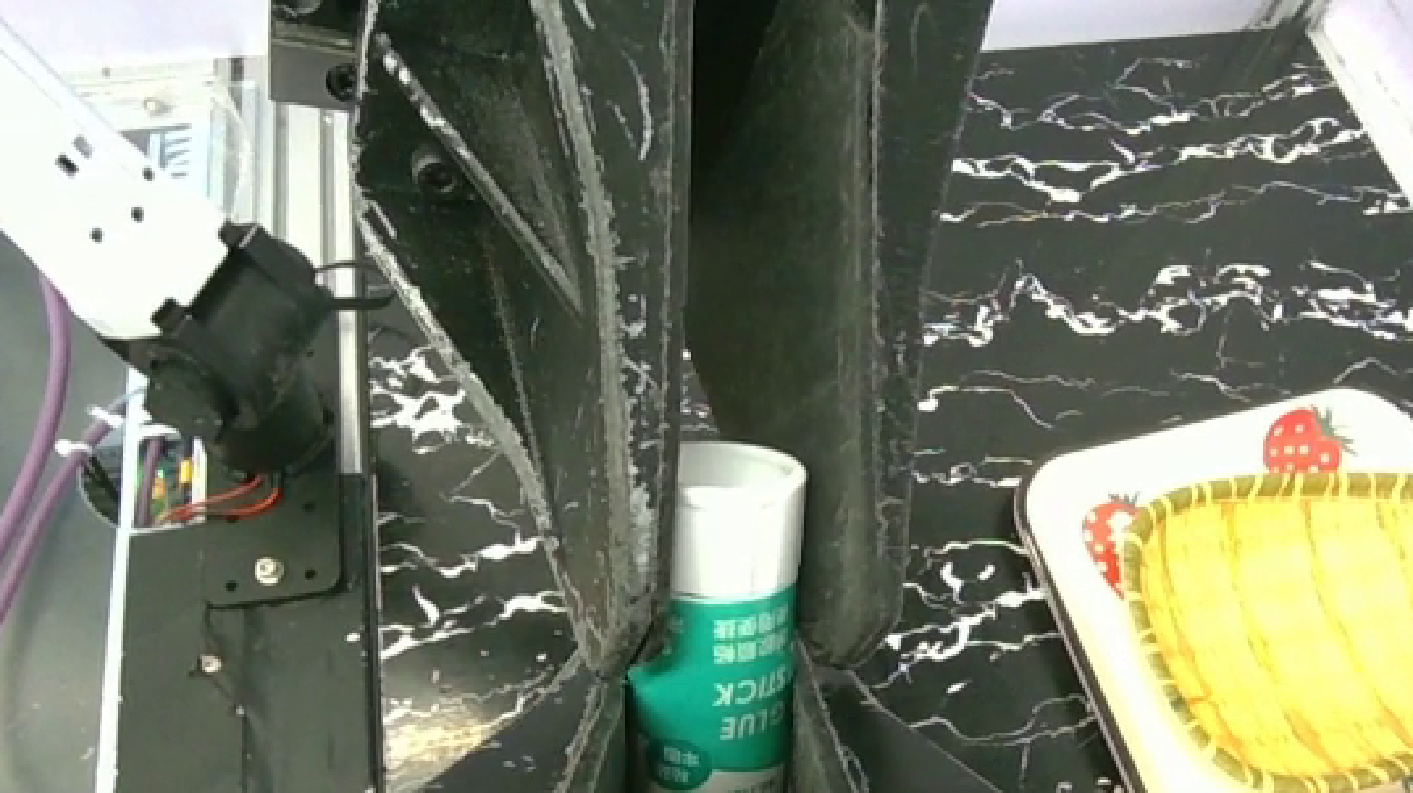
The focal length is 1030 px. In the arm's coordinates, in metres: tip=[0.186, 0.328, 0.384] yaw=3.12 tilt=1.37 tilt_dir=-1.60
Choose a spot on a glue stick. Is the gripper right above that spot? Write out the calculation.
Glue stick: pixel (715, 697)
Going straight down, the gripper lands at: (709, 643)
Gap right in the image ≈ -0.002 m
Gap up in the image ≈ -0.019 m
Image right, in the arm's axes = (cos(yaw), sin(yaw)) = (cos(3.12), sin(3.12)) = (-1.000, 0.022)
Image up, in the arm's axes = (-sin(yaw), cos(yaw)) = (-0.022, -1.000)
Move = gap right × image right + gap up × image up = -0.002 × (-1.000, 0.022) + (-0.019) × (-0.022, -1.000) = (0.002, 0.019) m
New position = tip + move = (0.186, 0.328) + (0.002, 0.019) = (0.188, 0.347) m
Length of the move = √(0.002² + 0.019²) = 0.019 m
Lined up (within 0.02 m)? 0.019 < 0.02, so yes
